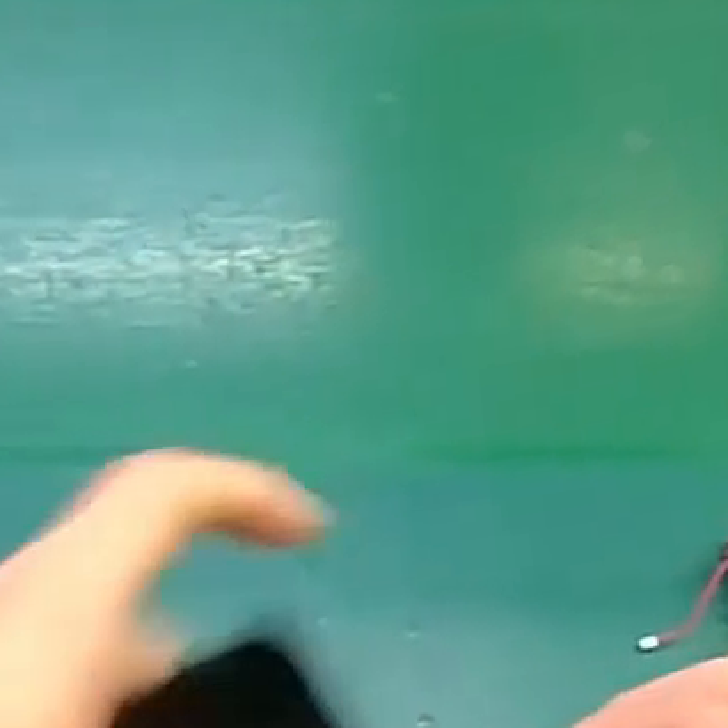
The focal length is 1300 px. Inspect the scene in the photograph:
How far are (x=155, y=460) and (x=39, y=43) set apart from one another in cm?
112.5

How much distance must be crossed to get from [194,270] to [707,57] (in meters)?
0.942

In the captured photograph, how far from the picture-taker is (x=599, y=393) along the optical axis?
5.013 feet

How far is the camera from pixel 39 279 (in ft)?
1.634

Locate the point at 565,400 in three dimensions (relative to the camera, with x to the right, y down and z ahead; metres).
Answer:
(0.235, 0.043, 1.545)

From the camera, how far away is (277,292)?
513mm

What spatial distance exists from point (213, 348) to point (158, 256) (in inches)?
1.84

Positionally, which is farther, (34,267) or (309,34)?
(309,34)

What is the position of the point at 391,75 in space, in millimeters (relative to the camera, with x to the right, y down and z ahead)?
(29, -313, 1414)

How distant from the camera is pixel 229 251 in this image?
0.523m

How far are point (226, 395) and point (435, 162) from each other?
0.971 m

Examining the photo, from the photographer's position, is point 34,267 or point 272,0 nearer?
point 34,267

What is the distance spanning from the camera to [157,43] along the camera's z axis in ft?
4.185

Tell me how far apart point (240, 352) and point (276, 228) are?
61 millimetres

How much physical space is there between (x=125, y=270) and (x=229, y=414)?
0.071m

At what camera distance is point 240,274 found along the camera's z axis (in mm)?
516

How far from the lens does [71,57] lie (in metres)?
1.276

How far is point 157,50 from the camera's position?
127.4cm

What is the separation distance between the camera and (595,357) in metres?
1.525

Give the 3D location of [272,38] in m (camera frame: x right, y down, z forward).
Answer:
(-0.092, -0.326, 1.295)
